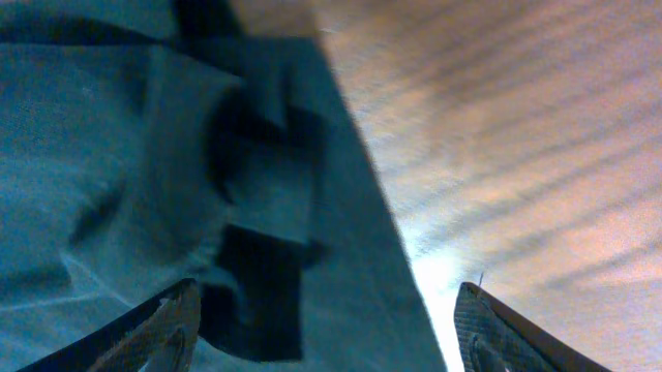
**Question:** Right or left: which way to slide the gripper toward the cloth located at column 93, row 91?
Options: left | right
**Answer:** left

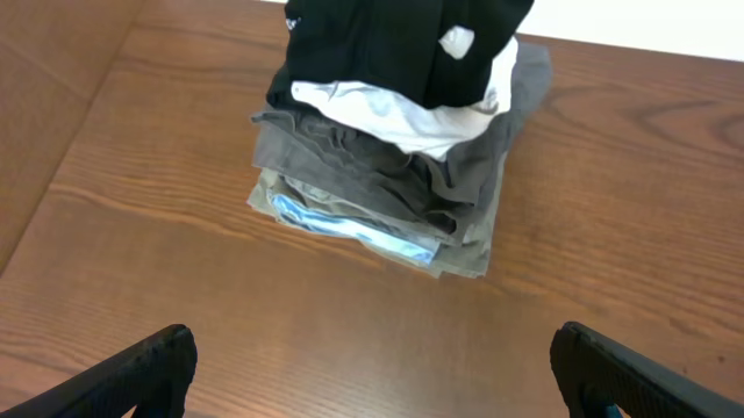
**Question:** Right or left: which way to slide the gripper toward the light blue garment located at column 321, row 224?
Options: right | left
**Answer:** left

